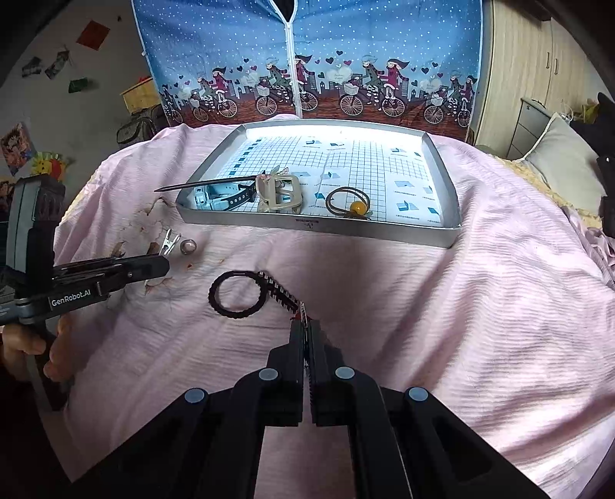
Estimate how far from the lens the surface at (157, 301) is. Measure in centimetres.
22.1 cm
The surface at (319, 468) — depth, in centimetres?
12.1 cm
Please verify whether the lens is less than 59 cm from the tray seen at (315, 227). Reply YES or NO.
YES
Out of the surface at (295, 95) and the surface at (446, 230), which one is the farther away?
the surface at (295, 95)
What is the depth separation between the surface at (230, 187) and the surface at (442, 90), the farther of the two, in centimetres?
33.2 cm
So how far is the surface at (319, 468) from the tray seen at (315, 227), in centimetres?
22.5 cm
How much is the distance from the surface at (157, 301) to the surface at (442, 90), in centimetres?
111.5 cm
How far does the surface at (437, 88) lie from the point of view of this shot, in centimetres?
62.4 cm
